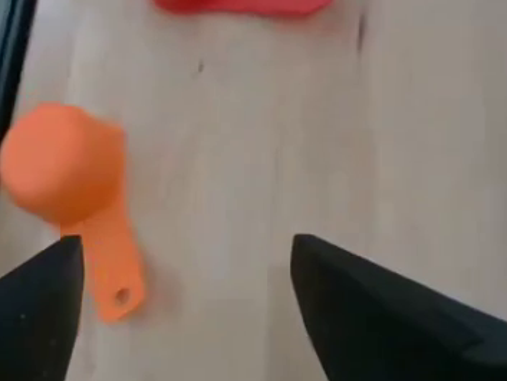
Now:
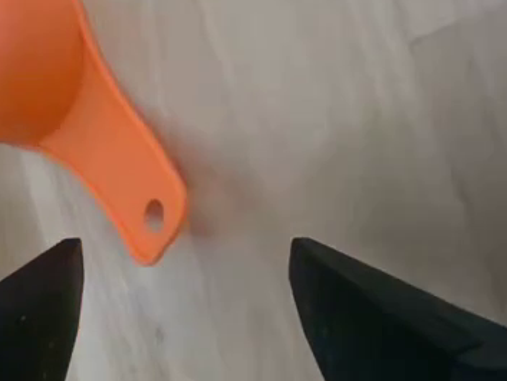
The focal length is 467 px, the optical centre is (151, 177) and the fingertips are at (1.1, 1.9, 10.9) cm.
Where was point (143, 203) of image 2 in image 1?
[117, 288]
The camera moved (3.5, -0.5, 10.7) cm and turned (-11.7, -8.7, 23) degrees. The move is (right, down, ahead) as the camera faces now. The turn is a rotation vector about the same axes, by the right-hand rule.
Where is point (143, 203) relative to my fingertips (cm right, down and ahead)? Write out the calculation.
In image 1: (117, 288)
Lens distortion: small
Corrected for the turn = (117, 288) rotated by (11.7, 8.7, -23) degrees = (213, 184)
Shift in x = 213 - 143 = 70 px
Pixels from centre = 213 - 151 = 62 px
Depth = (focal length × move right - pixels from centre × move ahead) / shift = (467 × 3.5 - 62 × 10.7) / 70 = (1634.5 - 663.4) / 70 = 971.1 / 70 = 13.9 cm
Right of the camera = (x - centre x) × depth / focal length = (143 - 151) × 13.9 / 467 = -0.2 cm
Down from the camera = (y - centre y) × depth / focal length = (203 - 177) × 13.9 / 467 = 0.8 cm
Offset = (right, down, depth) - fingertips = (-0.2, 0.8, 13.9) - (1.1, 1.9, 10.9) = (-1.3, -1.1, 3.0) cm
Between the fingers? no
